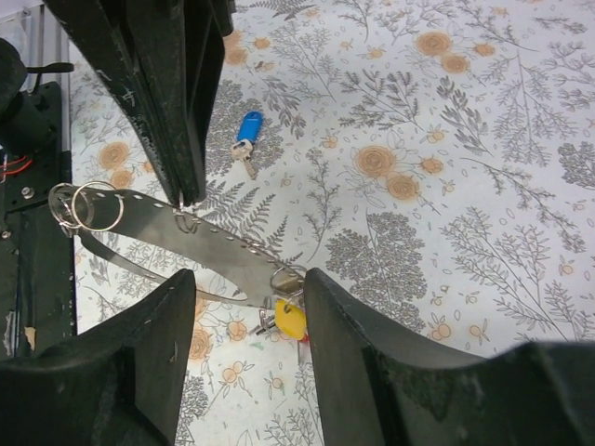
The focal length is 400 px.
The blue-tagged key is located 13in from the end effector's fingertips.
